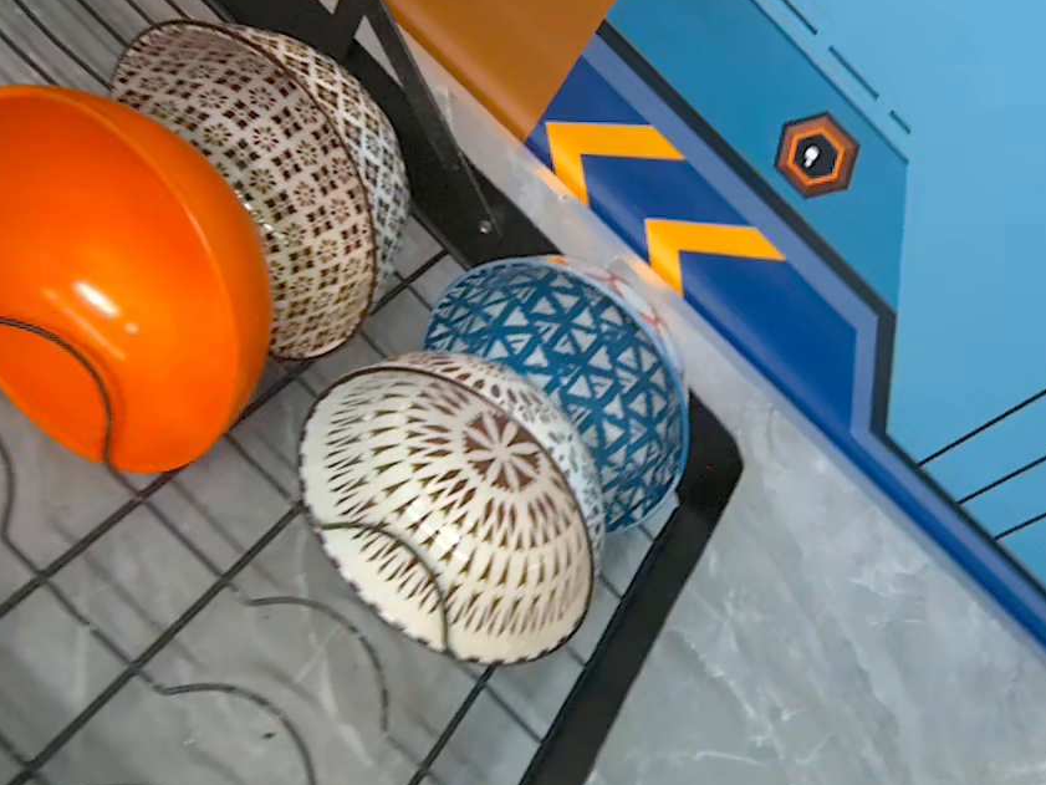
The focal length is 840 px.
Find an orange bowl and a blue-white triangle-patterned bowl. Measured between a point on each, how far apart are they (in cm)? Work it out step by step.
Orange bowl: at (85, 261), depth ≈ 27.6 cm
Blue-white triangle-patterned bowl: at (564, 352), depth ≈ 30.1 cm
Difference in the image plane ≈ 15.8 cm
Depth difference = 30.1 − 27.6 = 2.5 cm
Total distance = √(difference in the image plane² + depth difference²) = √(15.8² + 2.5²) = 16.0 cm
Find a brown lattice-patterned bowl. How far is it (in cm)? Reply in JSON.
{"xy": [281, 184], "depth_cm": 26.6}
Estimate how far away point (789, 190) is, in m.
0.482
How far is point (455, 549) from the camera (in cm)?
33.2
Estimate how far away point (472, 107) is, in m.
0.513
